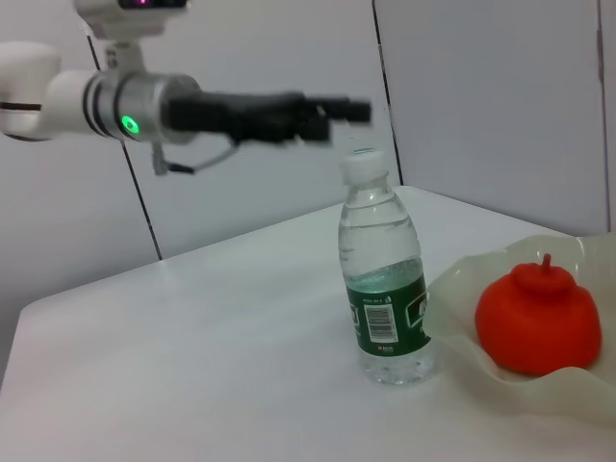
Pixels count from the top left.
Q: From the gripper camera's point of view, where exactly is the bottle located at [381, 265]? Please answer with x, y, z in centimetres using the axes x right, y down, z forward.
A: (4.9, 2.4, 42.1)
